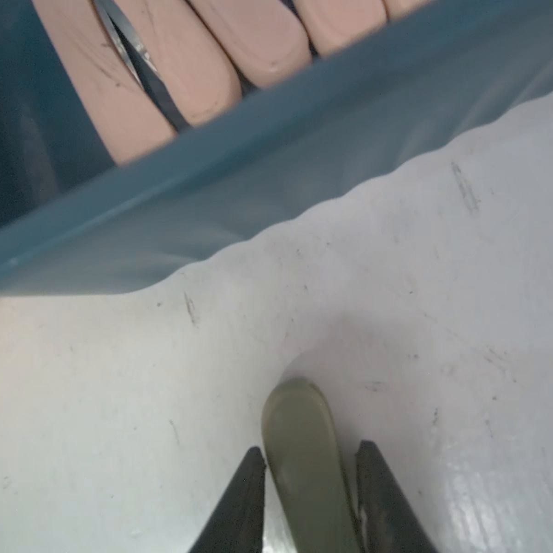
- EE vertical move in image to aim at the grey-green knife seen at 298,411: Up
